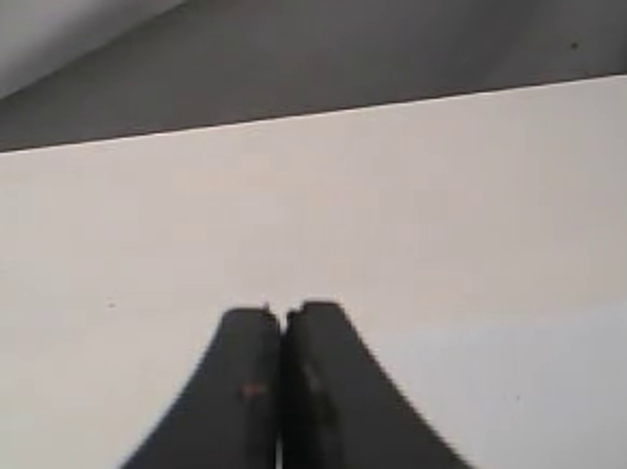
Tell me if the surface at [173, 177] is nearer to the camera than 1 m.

Yes.

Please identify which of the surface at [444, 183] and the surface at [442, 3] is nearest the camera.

The surface at [444, 183].

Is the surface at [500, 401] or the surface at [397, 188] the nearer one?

The surface at [500, 401].

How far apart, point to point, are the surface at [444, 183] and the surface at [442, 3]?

0.479 m.

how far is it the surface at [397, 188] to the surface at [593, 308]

0.161 m.

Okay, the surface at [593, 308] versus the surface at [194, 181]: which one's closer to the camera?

The surface at [593, 308].

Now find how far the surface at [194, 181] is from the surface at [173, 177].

0.016 m.

